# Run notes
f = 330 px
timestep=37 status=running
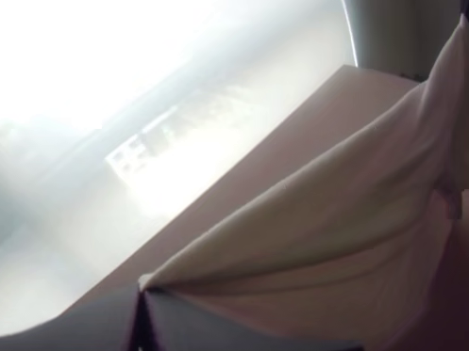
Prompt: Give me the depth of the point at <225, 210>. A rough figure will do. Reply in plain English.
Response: It's roughly 72 cm from the lens.

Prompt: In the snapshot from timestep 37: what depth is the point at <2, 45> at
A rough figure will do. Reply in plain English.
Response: Around 48 cm.

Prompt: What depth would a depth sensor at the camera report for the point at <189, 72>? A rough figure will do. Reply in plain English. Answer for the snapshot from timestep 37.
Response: It's roughly 79 cm from the lens.

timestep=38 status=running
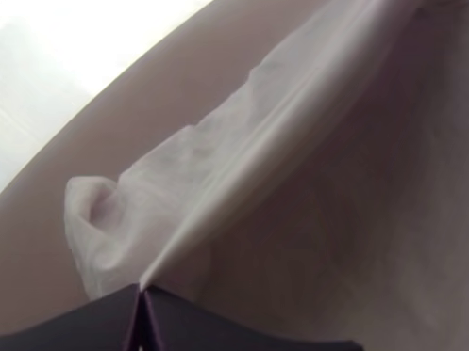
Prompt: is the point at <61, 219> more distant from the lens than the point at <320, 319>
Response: Yes.

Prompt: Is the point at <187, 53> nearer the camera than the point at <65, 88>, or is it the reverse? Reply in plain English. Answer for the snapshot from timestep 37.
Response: The point at <65, 88> is the nearer one.

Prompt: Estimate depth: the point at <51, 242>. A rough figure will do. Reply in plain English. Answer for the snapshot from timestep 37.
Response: 69 cm or so.

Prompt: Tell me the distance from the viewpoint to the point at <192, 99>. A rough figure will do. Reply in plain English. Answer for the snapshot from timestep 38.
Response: 26 cm.

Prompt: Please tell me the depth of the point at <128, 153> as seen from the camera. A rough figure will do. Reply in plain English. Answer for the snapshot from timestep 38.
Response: Approximately 25 cm.

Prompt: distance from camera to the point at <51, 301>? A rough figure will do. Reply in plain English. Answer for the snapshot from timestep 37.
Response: It's roughly 73 cm from the lens.

